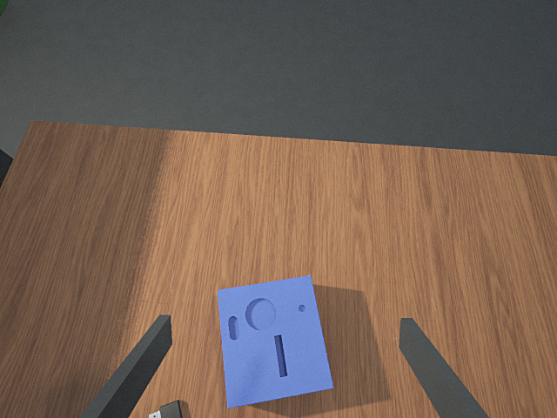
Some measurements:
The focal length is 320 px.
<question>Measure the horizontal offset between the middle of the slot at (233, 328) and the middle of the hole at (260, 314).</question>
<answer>3.1 centimetres</answer>
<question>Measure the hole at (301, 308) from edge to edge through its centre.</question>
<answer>0.7 centimetres</answer>
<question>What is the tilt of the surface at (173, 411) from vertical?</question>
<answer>88 degrees</answer>
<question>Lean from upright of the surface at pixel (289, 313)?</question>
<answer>90 degrees</answer>
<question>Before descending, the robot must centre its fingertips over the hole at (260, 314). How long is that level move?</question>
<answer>3.1 centimetres</answer>
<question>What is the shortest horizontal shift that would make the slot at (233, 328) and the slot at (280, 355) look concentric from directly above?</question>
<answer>5.4 centimetres</answer>
